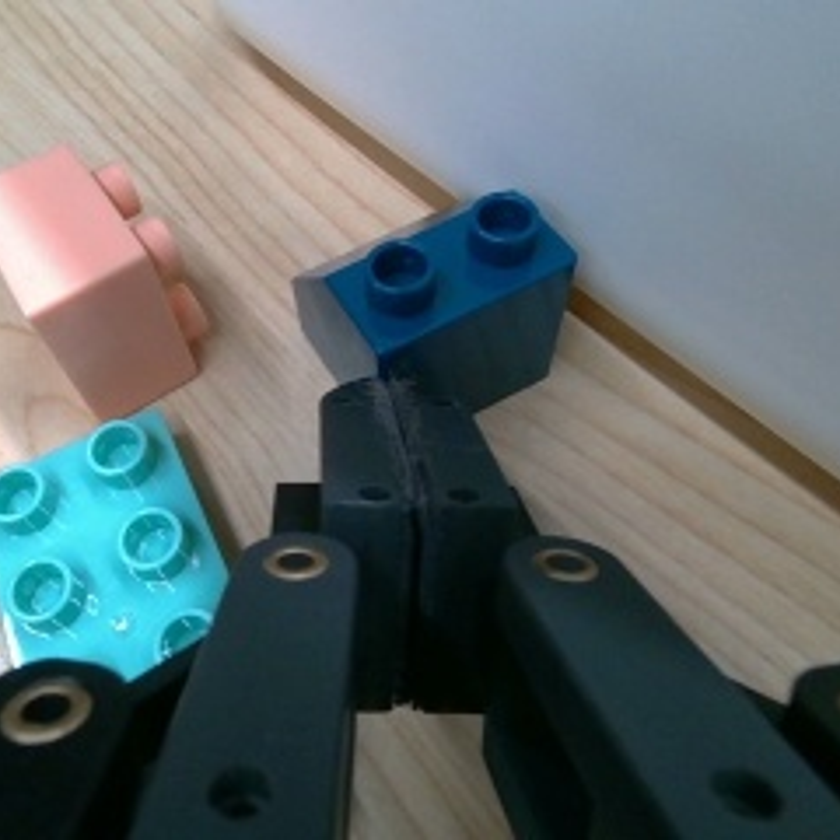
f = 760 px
Query: Hey, can you tell me if the pink brick @ x=82, y=278 is wider than 10 mm? Answer yes or no.
Result: yes
Query: Could you check if the dark blue brick @ x=442, y=306 is to the left or right of the pink brick @ x=82, y=278 in this image?
Result: right
Query: how far and which way, in camera directions (left/right, up/down, forward/back), is the turquoise four-stud brick @ x=103, y=540 from the pink brick @ x=82, y=278? I need it in mm. Use signs: + is right and up and forward.
Result: +2, -37, +2
Query: Starting from the turquoise four-stud brick @ x=103, y=540, which way in the image do you go to reach the dark blue brick @ x=442, y=306: up or down?
Result: up
